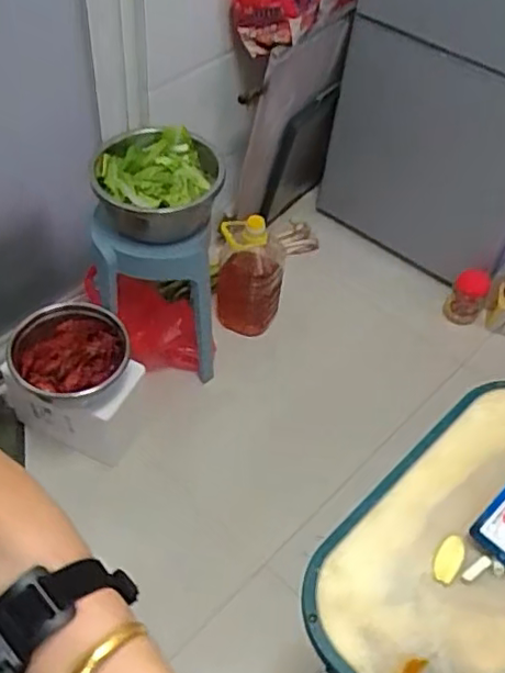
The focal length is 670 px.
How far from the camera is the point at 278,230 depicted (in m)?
2.124

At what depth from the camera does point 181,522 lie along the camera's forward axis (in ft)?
4.971

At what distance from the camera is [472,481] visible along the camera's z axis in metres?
0.736

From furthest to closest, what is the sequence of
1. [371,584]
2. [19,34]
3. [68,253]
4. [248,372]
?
[248,372] > [68,253] > [19,34] > [371,584]

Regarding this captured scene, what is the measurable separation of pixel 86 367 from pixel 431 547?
925 mm

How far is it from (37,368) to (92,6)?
719mm

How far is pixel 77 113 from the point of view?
1.297 meters

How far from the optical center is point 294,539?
1.499 metres

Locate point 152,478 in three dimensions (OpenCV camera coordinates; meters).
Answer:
(-0.241, 0.339, 1.569)

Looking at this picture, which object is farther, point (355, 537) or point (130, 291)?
point (130, 291)

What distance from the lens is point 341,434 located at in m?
1.660

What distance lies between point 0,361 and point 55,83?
0.606 meters

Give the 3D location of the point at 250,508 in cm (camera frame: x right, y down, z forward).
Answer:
(-0.4, 40.6, 155.0)

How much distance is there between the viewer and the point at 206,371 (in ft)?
5.594

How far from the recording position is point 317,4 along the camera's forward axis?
1546mm

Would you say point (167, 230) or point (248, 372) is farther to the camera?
point (248, 372)

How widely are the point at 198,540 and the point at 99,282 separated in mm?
650

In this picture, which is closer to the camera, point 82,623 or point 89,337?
point 82,623

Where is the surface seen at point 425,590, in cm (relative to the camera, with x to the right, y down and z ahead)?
(17.1, 25.2, 66.0)

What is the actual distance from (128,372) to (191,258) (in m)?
0.282

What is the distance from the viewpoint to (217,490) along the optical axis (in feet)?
5.159

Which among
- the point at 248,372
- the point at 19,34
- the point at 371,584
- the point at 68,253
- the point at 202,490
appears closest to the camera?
the point at 371,584

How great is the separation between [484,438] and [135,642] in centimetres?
54.0
